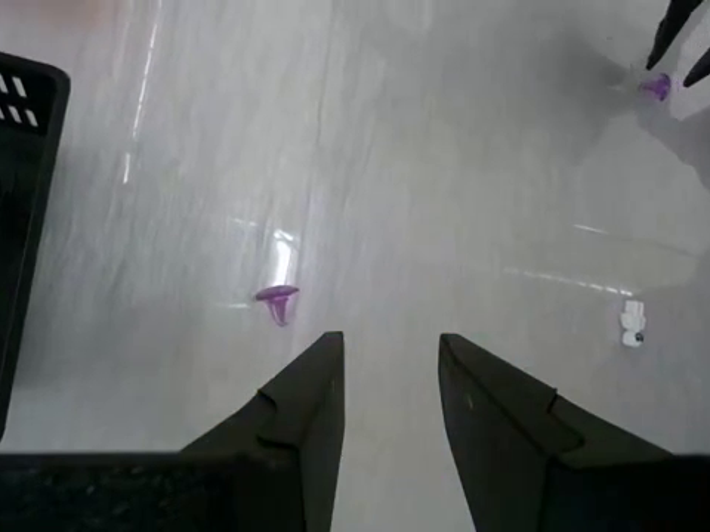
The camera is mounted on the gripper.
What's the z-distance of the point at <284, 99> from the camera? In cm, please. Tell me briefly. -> Looking through the camera, the point at <284, 99> is about 29 cm away.
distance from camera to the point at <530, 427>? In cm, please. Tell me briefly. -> In this image, the depth of the point at <530, 427> is roughly 6 cm.
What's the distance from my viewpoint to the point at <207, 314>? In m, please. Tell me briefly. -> The point at <207, 314> has a depth from the camera of 0.26 m.
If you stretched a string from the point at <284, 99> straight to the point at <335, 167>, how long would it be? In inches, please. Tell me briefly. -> The straight-line distance between the point at <284, 99> and the point at <335, 167> is 2 in.
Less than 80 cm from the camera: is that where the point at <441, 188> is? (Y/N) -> Y
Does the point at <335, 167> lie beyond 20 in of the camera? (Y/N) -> N
